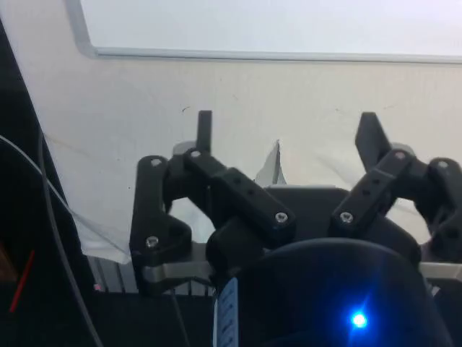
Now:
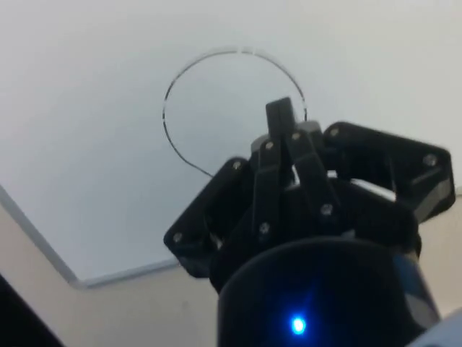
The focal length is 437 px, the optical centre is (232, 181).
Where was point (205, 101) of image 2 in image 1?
out of view
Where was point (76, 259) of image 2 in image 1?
[97, 20]
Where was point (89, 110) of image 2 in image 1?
out of view
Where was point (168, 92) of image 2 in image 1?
out of view
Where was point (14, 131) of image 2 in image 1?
out of view
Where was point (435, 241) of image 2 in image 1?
[439, 105]
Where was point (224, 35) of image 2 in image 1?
out of view
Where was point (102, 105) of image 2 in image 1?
out of view
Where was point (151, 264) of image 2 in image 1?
[175, 52]
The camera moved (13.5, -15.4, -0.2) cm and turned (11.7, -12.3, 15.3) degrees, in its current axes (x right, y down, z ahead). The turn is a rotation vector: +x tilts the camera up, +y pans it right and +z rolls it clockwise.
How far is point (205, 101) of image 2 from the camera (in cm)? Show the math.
Same point in image 1: out of view, so can't triangulate
Depth ~ 45.8 cm
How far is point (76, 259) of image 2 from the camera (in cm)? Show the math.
Same point in image 1: (97, 20)
Lens distortion: small
With the camera's turn undone = (97, 20) rotated by (-11.7, 12.3, -15.3) degrees = (175, 145)
Parallax in y = 145 - 259 = -114 px
Pixels from centre = 145 - 181 = -36 px
Depth = (focal length * move down - pixels from centre * move ahead) / parallax = (437 * (-15.4) - (-36) * (-0.2)) / (-114) = (-6729.8 - 7.2) / (-114) = -6737 / (-114) = 59.1 cm
